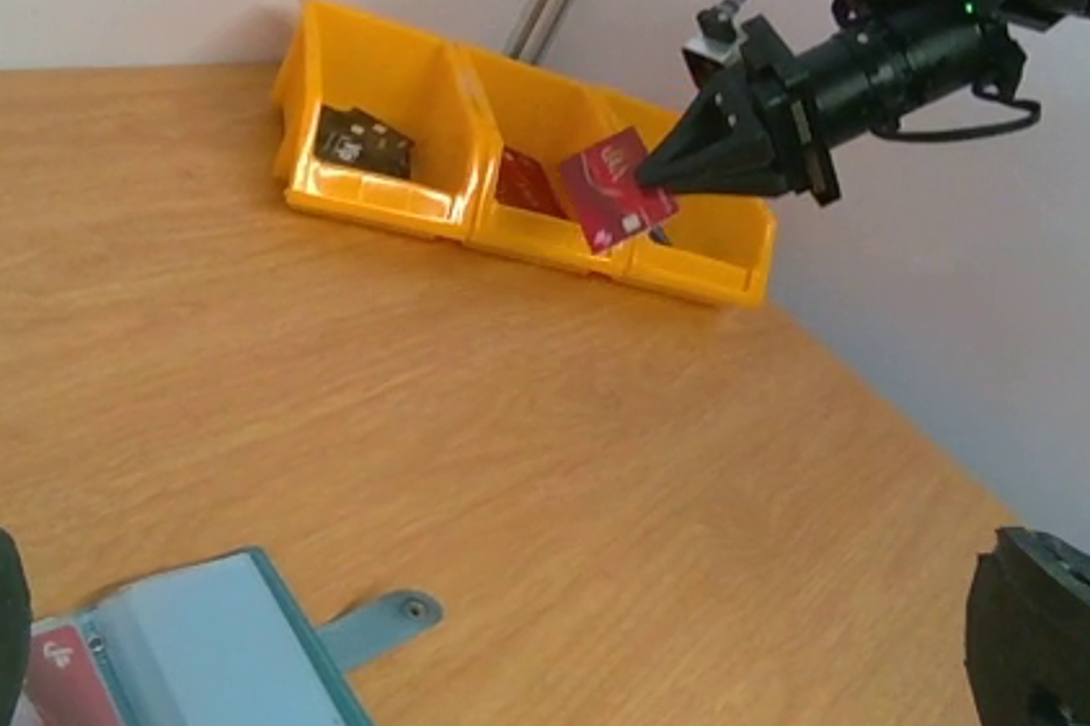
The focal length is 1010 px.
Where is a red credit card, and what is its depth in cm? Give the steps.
Pixel: (616, 210)
Opposite edges: (594, 145), (638, 233)
Apparent span = sqrt((638 - 594)^2 + (233 - 145)^2) = 98 px
Physical span ≈ 6.1 cm
Depth = focal length * physical span / apparent span = 1010 * 6.1 / 98 = 62.9 cm
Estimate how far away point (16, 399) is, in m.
0.442
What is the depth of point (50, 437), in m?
0.434
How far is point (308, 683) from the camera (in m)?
0.379
